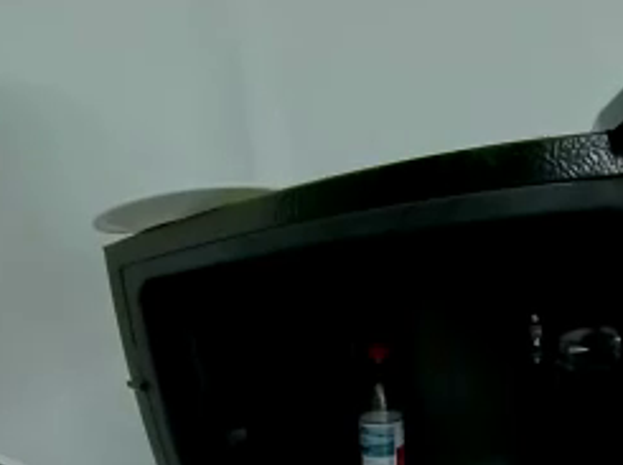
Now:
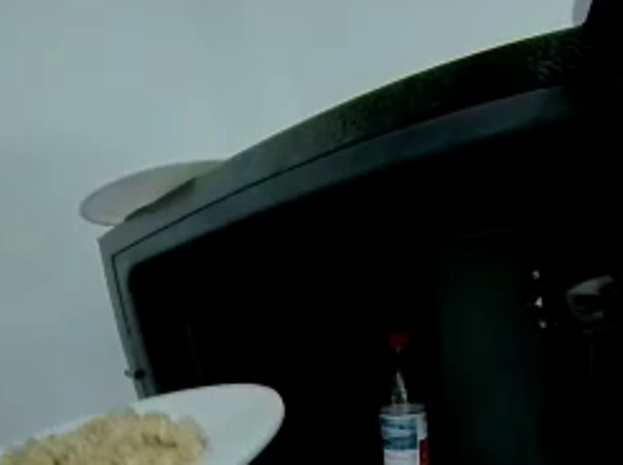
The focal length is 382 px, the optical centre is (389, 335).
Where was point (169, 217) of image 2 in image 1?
[192, 238]
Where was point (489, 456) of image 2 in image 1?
[461, 463]
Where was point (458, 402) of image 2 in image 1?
[436, 415]
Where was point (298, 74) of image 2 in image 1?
[291, 82]
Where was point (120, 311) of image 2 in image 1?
[126, 320]
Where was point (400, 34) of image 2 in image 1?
[396, 55]
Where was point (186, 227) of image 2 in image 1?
[215, 251]
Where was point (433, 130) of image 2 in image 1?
[475, 203]
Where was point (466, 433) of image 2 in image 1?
[442, 443]
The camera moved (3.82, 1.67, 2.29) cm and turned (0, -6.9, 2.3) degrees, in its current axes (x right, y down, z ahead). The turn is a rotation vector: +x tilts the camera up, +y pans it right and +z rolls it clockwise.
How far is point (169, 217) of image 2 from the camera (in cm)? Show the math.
Same point in image 1: (192, 238)
Lens distortion: too large to triangulate
Depth: about 21.0 cm
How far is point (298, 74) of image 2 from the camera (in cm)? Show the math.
Same point in image 1: (291, 82)
Lens distortion: too large to triangulate
Depth: about 56.4 cm
